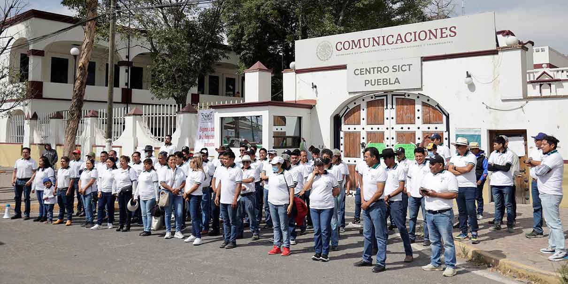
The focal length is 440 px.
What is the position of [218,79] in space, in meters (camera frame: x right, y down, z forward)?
(-4.78, -4.62, 32.28)

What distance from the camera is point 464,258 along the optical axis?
704cm

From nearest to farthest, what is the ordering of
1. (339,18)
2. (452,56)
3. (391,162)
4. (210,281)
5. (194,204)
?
1. (210,281)
2. (391,162)
3. (194,204)
4. (452,56)
5. (339,18)

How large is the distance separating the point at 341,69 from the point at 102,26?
1293cm

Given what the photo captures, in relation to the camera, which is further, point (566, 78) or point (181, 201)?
point (566, 78)

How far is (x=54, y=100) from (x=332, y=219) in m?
21.2

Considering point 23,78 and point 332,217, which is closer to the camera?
point 332,217

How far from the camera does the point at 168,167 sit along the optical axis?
8852 millimetres

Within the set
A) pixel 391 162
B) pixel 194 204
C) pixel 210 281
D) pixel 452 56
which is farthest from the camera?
pixel 452 56

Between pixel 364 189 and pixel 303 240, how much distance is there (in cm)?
236

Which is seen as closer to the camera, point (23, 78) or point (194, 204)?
point (194, 204)

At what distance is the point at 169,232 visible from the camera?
338 inches

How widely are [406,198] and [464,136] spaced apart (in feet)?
15.4

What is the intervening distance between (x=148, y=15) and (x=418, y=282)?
19.5m

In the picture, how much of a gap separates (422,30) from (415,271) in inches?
343

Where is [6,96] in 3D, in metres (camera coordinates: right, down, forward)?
(-11.34, -1.86, 17.97)

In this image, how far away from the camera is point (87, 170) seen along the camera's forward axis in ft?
32.6

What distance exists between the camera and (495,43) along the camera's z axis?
11852 mm

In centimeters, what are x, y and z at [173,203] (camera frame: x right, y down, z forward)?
(-219, 122, 875)

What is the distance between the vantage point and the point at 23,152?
36.2ft

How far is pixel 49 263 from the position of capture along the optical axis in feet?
21.6

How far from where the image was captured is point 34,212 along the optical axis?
38.3 feet

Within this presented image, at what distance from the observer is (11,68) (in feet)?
59.3
